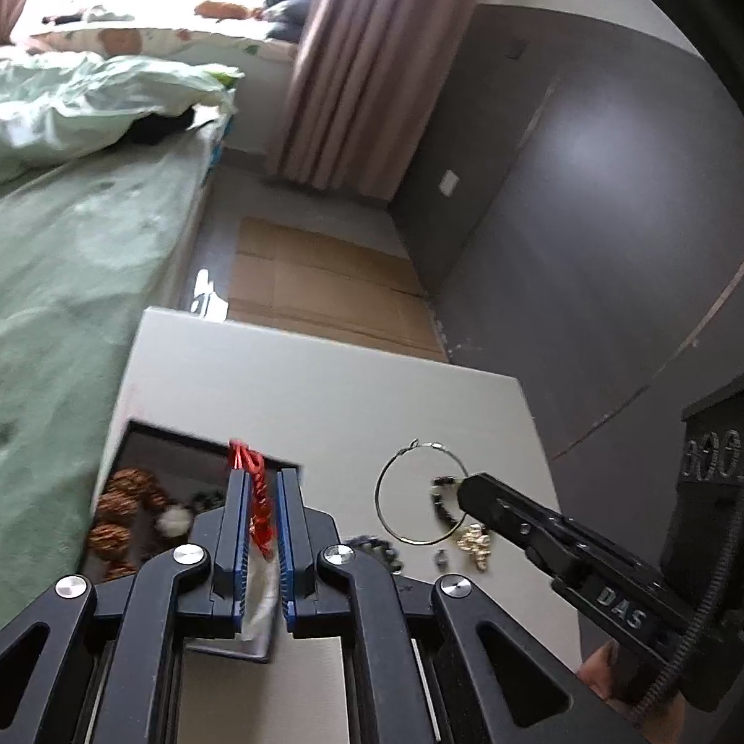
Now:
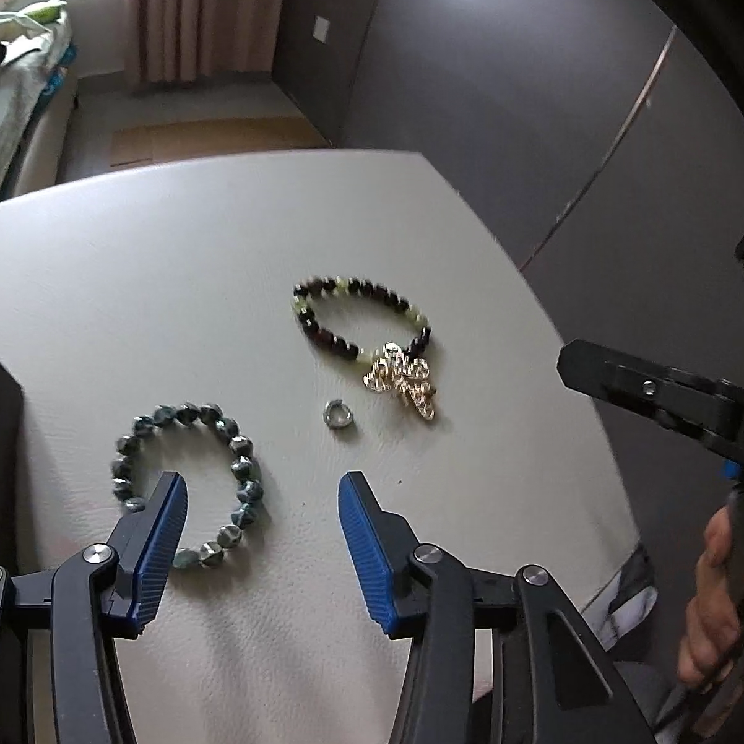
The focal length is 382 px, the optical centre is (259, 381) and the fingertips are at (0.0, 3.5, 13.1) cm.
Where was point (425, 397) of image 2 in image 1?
[484, 556]
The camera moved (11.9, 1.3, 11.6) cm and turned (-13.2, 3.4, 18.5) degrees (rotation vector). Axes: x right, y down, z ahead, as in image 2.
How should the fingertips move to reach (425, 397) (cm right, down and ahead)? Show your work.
Same point in image 1: (484, 556)
Lens distortion: too large to triangulate
Depth by eye ≈ 16.9 cm
Right of the camera ≈ 7.9 cm
Down from the camera ≈ 0.7 cm
From the fingertips = (right, down, depth) - fingertips = (7.9, 0.7, 16.9) - (0.0, 3.5, 13.1) = (7.9, -2.8, 3.8) cm
Between the fingers? no
